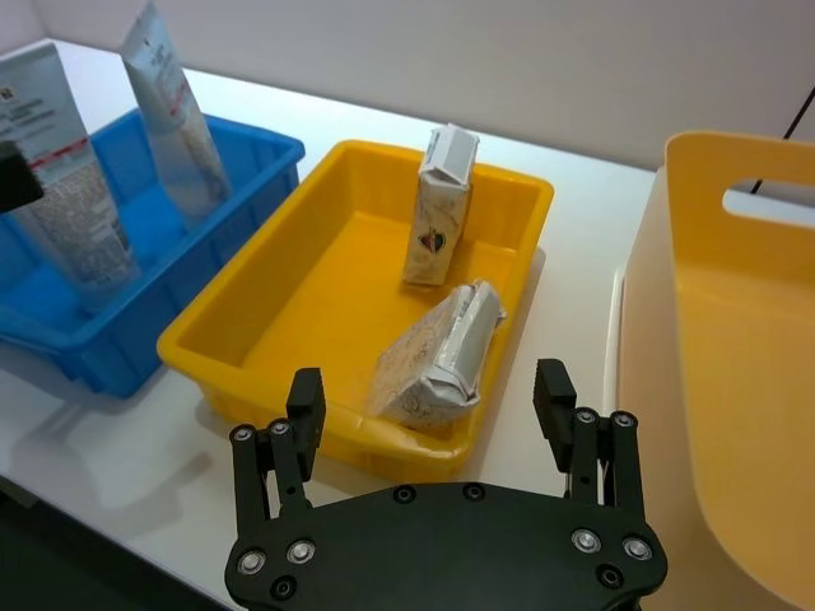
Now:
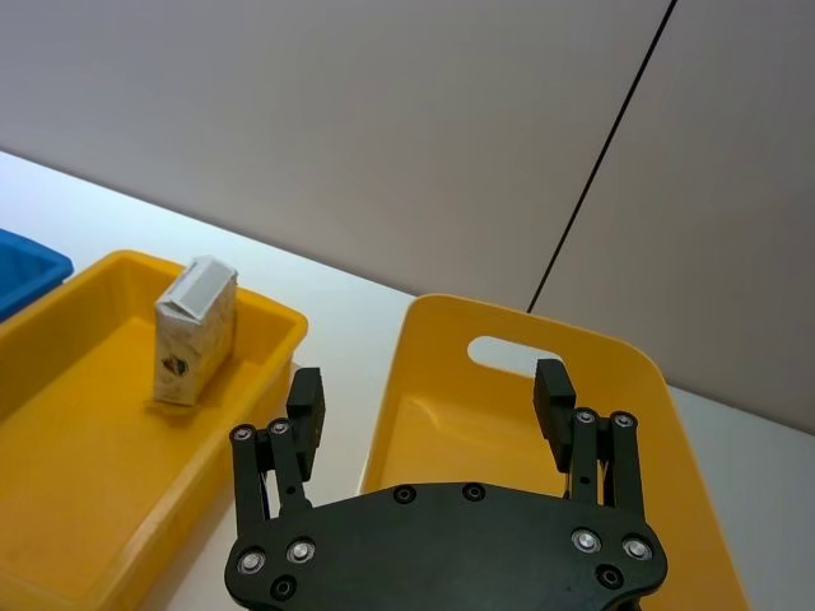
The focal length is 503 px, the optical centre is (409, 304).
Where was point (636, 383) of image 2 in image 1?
out of view
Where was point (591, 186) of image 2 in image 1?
out of view
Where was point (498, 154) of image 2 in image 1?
out of view
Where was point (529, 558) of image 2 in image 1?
on the gripper
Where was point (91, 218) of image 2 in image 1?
[294, 130]
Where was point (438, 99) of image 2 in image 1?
out of view
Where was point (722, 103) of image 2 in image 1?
out of view
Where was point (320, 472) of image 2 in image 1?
[580, 343]
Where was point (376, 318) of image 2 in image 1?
[595, 194]
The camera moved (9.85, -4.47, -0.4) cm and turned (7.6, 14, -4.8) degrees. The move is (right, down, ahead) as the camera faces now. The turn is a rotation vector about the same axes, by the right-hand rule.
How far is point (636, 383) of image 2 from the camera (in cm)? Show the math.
Same point in image 1: out of view, so can't triangulate
Depth ≈ 39.9 cm
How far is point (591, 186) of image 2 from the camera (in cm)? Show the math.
Same point in image 1: out of view, so can't triangulate
Depth ≈ 46.6 cm
